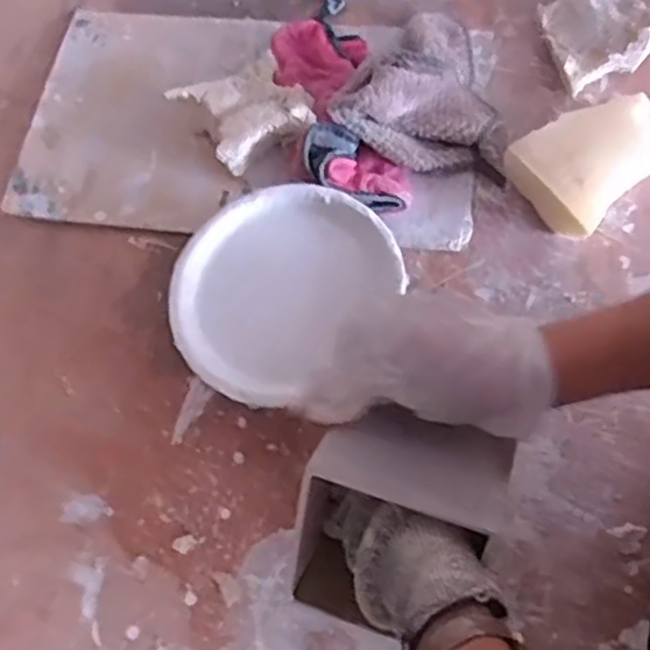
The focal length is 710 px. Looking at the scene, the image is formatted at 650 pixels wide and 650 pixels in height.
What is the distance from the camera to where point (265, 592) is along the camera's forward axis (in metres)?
0.544

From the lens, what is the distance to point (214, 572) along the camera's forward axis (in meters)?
0.554

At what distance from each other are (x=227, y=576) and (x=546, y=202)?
372mm

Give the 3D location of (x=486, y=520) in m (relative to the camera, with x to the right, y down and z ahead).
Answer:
(0.089, 0.104, 0.389)

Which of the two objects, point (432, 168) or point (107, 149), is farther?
point (107, 149)

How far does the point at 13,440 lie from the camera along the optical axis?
60.4 cm

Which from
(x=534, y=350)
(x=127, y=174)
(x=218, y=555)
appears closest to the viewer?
(x=534, y=350)

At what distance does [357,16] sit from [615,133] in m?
0.287

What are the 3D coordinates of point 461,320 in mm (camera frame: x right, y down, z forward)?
(80, -3, 406)

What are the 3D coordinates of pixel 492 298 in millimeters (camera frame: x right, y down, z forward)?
(141, -23, 580)

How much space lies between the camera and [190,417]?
1.945 ft

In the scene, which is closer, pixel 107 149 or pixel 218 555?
pixel 218 555

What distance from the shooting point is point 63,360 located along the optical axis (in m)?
0.620

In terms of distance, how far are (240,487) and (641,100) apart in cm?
45.1

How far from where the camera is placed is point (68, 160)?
0.669m

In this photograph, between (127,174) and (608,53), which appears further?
(127,174)

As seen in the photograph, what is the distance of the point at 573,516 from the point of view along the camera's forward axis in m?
0.518

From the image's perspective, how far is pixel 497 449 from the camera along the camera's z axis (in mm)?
423

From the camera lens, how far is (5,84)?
2.329 feet

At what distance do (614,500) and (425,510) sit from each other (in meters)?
0.203

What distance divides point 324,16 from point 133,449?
0.428 m

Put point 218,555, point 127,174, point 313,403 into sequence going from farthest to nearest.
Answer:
point 127,174, point 218,555, point 313,403

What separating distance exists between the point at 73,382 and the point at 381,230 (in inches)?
10.80
